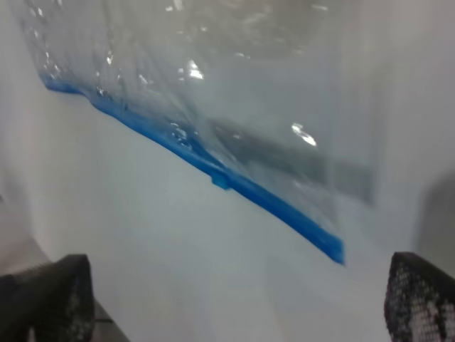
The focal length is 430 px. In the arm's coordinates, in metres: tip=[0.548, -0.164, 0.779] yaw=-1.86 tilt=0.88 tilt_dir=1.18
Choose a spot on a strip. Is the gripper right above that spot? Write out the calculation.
Strip: at (214, 172)
Going straight down, the gripper lands at: (343, 228)
Offset right in the image ≈ -0.064 m
Offset up in the image ≈ 0.006 m
Image right, in the arm's axes = (cos(yaw), sin(yaw)) = (cos(-1.86), sin(-1.86)) = (-0.285, -0.958)
Image up, in the arm's axes = (-sin(yaw), cos(yaw)) = (0.958, -0.285)
Move = offset right * image right + offset up * image up = -0.064 * (-0.285, -0.958) + 0.006 * (0.958, -0.285) = (0.024, 0.060) m
New position = tip + move = (0.548, -0.164) + (0.024, 0.060) = (0.572, -0.104) m
Length of the move = sqrt(0.024^2 + 0.060^2) = 0.065 m
Lined up (within 0.02 m)? 0.065 >= 0.02, so no
